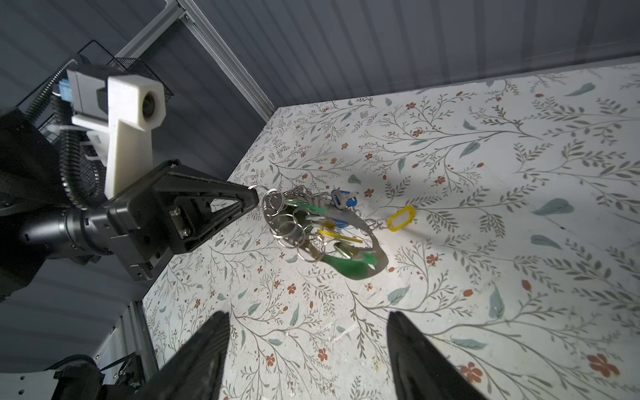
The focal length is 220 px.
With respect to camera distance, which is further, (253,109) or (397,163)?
(253,109)

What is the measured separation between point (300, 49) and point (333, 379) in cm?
63.4

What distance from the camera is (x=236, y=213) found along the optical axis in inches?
8.12

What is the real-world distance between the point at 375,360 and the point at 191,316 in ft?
1.319

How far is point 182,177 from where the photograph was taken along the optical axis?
200 millimetres

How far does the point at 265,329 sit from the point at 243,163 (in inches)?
19.51

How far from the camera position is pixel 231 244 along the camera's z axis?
0.538m

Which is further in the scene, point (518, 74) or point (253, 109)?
point (253, 109)

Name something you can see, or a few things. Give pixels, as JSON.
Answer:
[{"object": "keyring", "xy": [312, 225]}]

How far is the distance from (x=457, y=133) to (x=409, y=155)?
0.248 feet

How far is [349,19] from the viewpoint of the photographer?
0.445 meters

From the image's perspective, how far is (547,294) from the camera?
0.694 ft

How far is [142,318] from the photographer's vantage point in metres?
0.594

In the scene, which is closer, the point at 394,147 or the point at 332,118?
the point at 394,147

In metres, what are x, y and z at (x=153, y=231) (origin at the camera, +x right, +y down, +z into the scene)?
(-0.127, 0.028, 0.184)

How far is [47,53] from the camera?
48.8cm

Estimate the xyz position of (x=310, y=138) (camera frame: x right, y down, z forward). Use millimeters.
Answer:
(4, -139, 589)

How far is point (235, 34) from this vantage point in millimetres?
653
